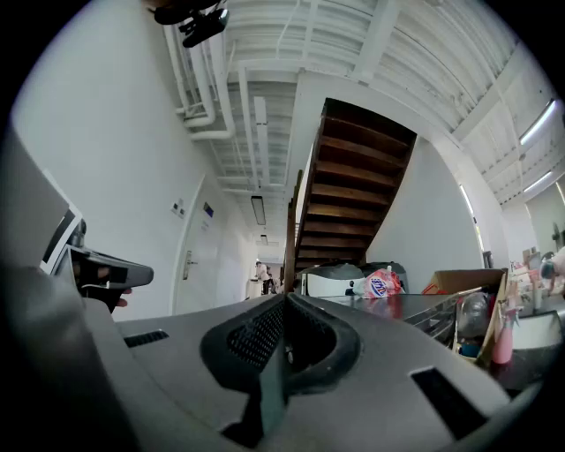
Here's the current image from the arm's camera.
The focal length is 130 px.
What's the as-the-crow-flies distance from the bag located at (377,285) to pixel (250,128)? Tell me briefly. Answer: Approximately 177 centimetres.
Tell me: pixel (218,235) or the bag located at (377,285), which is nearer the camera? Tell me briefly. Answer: Going with the bag located at (377,285).
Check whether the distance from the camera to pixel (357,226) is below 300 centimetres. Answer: yep
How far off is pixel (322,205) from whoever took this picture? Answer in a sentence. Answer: The depth is 184 centimetres.
